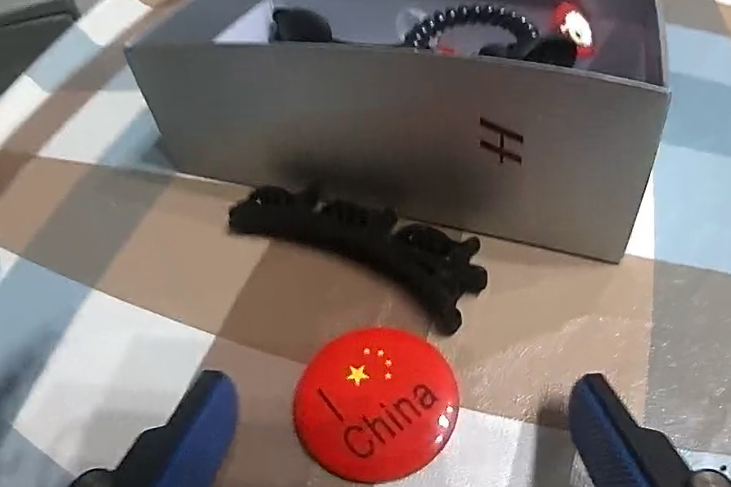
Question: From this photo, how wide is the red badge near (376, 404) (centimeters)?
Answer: Around 4.3cm across.

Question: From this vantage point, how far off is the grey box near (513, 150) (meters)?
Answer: Its depth is about 0.133m.

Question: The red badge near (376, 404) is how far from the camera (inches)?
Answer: Roughly 4.9in.

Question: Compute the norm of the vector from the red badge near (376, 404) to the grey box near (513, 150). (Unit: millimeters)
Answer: Looks like 76mm.

